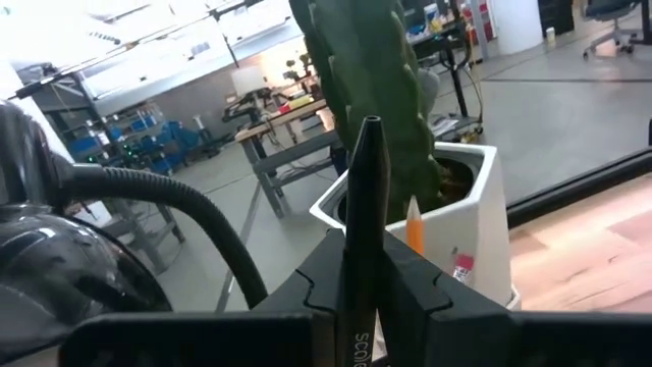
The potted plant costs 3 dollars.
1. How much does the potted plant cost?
The potted plant costs 3 dollars.
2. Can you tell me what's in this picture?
A gripper holds a dark, pointed pen-like object in front of a green cactus in a white pot, with a cluttered workshop-like room tilted in the background.
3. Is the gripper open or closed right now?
Closed on a dark object
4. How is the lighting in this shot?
The room is brightly lit, with the windows at the upper left washed out.
5. Estimate the distance from the camera to the spot at pixel (476,128).
~2.943 meters.
6. Estimate depth: the black pen seen at (359,256).
~0.085 meters.
